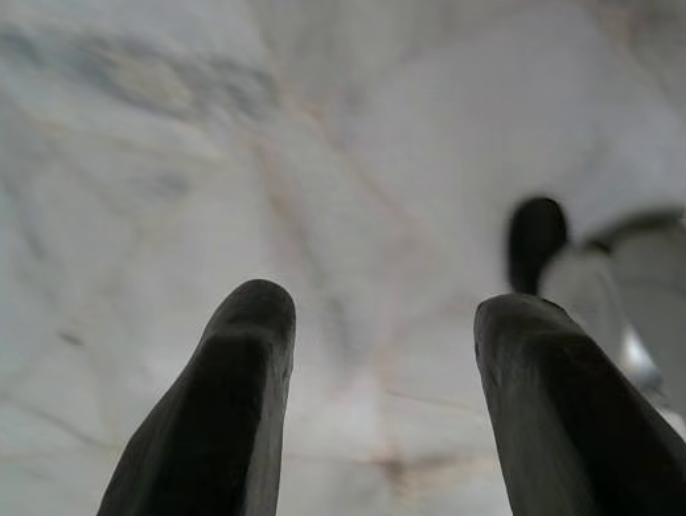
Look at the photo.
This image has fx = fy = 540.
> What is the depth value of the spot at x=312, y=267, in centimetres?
66.2cm
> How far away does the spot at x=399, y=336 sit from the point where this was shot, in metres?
0.659m
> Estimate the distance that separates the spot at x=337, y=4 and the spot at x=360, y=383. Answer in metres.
0.450m
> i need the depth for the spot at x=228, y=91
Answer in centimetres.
64.7cm
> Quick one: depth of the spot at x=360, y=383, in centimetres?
67.3cm
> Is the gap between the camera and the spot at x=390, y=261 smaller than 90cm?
yep
